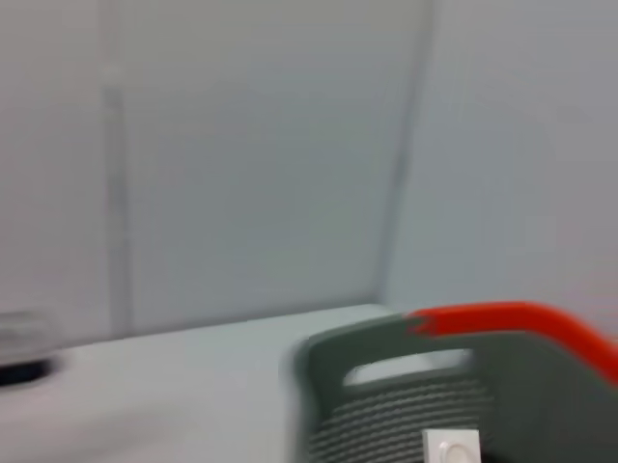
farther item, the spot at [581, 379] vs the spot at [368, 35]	The spot at [368, 35].
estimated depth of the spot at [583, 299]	56.5 cm.
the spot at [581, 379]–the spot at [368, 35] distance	43.7 cm.
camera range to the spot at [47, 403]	64.1 cm.
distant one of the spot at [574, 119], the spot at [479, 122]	The spot at [479, 122].
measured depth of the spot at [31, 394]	65.1 cm.
